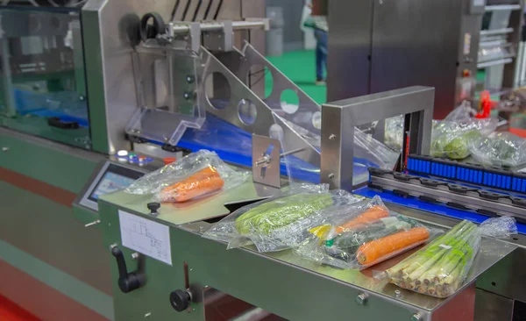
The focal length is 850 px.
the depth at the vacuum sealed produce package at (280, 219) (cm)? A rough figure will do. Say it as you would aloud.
One hundred ninety-seven centimetres
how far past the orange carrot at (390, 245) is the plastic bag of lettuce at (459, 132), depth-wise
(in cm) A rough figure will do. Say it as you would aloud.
Seventy-six centimetres
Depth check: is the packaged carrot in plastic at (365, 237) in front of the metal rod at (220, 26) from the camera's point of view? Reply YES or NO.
YES
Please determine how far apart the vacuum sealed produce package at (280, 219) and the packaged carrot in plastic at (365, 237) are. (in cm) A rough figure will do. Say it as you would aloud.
Twenty-two centimetres
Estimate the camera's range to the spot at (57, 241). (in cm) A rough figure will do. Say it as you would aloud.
Three hundred seven centimetres
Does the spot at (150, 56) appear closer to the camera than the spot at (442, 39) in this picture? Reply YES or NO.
YES
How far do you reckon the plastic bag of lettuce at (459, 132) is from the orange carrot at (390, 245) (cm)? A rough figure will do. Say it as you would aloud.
Eighty-seven centimetres
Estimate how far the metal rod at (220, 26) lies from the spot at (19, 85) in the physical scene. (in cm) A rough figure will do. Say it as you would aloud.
Ninety-four centimetres
